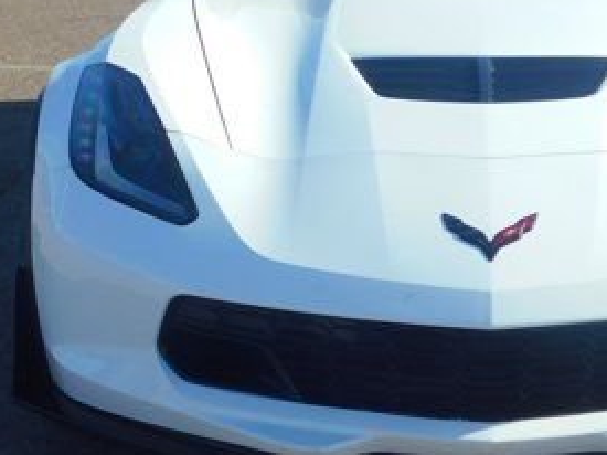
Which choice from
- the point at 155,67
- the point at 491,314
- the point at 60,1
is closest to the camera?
the point at 491,314

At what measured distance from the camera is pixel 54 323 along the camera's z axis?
3.52 m

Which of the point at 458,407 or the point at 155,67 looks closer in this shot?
the point at 458,407

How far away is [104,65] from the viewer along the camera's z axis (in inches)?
157

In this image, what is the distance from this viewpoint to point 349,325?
3170 mm

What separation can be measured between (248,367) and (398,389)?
32cm

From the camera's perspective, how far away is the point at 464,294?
3107 mm

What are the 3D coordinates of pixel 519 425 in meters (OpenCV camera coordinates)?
(0.42, 0.38, 3.16)

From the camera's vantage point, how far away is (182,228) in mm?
3362

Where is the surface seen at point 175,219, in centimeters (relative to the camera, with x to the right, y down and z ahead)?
(-26, -2, 339)

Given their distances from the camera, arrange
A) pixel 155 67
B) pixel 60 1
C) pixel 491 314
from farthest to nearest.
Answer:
pixel 60 1 > pixel 155 67 > pixel 491 314

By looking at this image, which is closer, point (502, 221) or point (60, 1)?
point (502, 221)

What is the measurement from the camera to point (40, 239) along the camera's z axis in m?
3.57

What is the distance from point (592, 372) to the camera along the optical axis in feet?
10.4

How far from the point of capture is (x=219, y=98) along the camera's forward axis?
376cm

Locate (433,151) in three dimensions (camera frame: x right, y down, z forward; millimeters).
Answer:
(276, -161, 3458)

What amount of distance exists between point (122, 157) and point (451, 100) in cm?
74

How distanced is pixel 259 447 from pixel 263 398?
10 centimetres

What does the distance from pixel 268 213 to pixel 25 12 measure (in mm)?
7348

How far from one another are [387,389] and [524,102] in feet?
2.62

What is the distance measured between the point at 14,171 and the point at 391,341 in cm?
355

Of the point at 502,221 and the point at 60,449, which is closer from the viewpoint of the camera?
the point at 502,221

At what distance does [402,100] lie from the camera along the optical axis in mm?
3669
